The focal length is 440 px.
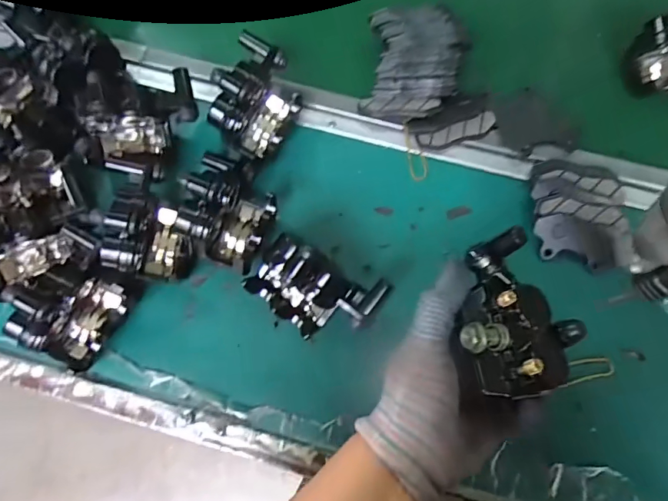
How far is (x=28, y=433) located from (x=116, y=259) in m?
1.224

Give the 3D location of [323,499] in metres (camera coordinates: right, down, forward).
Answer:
(-0.006, 0.142, 0.253)

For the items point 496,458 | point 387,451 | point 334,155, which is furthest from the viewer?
point 334,155

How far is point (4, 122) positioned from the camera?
40.7 centimetres

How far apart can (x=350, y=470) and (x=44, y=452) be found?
1.053 m

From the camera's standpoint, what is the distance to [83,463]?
1.059 meters

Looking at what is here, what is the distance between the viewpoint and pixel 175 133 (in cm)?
41.2

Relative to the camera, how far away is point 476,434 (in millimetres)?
263

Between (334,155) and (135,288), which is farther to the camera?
(334,155)

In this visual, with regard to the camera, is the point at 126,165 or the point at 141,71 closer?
the point at 126,165

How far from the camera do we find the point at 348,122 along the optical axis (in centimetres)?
41.1

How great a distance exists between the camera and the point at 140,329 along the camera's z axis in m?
0.369

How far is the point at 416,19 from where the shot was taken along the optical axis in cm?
39.3

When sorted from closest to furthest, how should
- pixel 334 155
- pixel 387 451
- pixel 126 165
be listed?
1. pixel 387 451
2. pixel 126 165
3. pixel 334 155

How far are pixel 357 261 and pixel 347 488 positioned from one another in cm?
18.0

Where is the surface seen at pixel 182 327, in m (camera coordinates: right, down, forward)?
(-0.124, 0.063, 0.371)

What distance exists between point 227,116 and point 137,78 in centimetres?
14.8

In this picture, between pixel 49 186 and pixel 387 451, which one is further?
pixel 49 186

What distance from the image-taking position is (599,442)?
331 mm

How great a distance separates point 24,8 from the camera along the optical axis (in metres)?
0.418

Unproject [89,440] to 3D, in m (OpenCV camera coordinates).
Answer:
(-0.561, 0.438, 1.049)

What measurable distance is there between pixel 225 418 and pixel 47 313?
14.4 cm

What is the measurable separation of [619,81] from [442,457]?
379 mm
